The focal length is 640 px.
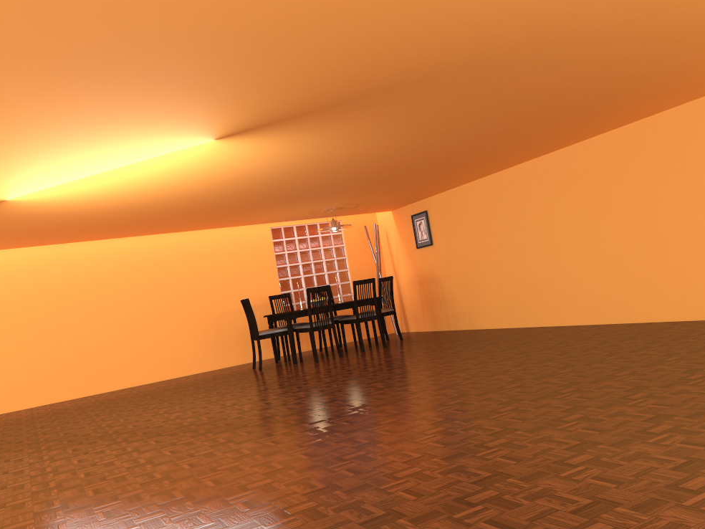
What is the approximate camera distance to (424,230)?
27.1 feet

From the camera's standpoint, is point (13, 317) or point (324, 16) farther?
point (13, 317)

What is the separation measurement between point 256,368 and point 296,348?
1.32 m

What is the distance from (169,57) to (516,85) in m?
2.09

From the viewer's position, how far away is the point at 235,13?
7.34 ft

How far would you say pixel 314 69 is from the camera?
291 centimetres

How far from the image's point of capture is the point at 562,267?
632 centimetres

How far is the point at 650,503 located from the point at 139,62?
233 cm

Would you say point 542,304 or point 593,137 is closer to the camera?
point 593,137

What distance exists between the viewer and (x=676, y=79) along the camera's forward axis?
4.22m

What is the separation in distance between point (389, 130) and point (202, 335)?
4559 mm

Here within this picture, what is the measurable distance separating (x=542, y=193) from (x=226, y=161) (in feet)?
11.3

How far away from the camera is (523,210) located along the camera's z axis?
21.9 feet

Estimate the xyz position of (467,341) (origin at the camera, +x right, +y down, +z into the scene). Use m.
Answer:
(1.16, 0.78, 6.42)

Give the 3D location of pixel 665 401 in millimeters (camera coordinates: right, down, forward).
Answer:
(1338, 583, 2726)

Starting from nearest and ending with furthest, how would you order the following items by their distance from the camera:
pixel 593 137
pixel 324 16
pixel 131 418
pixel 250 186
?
pixel 324 16
pixel 131 418
pixel 250 186
pixel 593 137

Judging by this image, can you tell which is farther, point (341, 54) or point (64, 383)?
point (64, 383)

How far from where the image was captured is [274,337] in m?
7.07

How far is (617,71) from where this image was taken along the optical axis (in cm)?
378

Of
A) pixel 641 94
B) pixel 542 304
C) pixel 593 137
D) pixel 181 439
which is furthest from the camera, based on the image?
pixel 542 304

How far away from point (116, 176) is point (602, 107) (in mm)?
3504

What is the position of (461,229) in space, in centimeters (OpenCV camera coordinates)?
(131, -43, 762)

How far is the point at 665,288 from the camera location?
5360 mm
